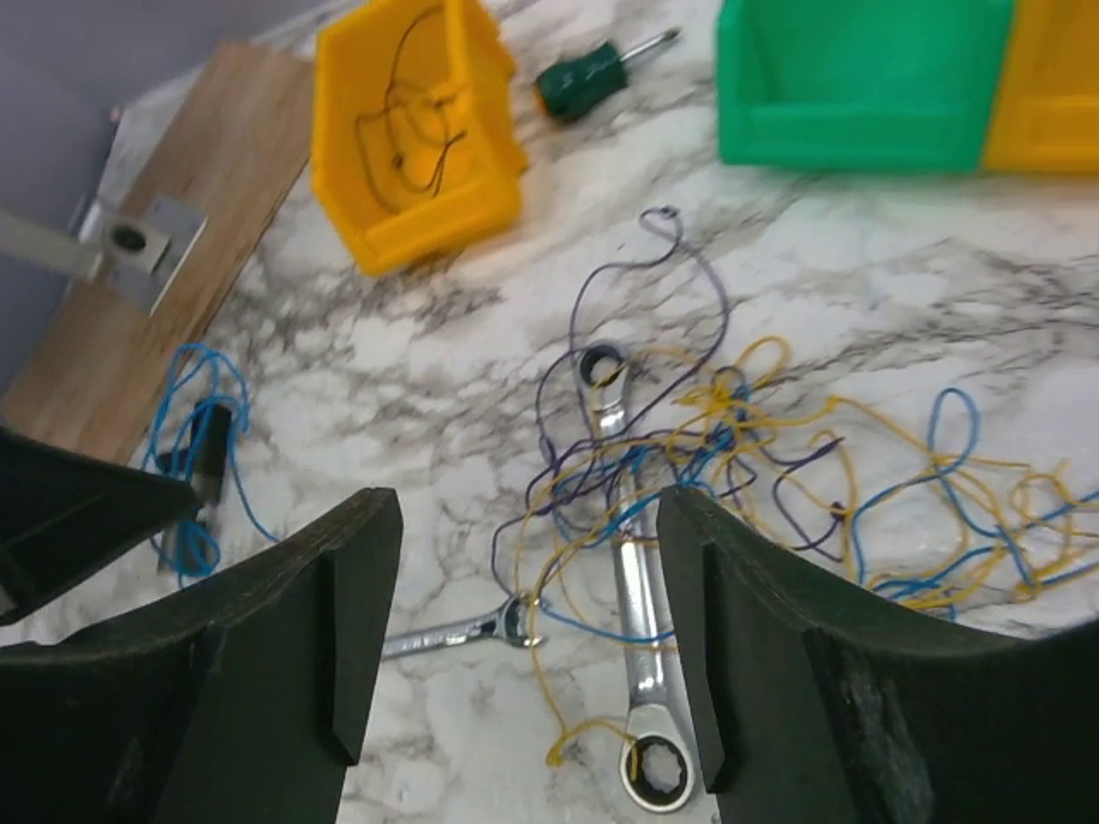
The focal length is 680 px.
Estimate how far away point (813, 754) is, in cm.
6.5
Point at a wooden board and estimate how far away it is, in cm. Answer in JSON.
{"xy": [230, 155], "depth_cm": 60.6}
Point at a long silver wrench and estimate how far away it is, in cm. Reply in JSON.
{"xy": [601, 364], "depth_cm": 38.1}
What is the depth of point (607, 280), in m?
0.397
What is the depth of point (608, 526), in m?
0.348
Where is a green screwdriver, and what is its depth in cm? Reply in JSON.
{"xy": [570, 86], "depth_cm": 42.0}
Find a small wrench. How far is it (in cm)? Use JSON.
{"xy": [505, 625], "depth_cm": 35.9}
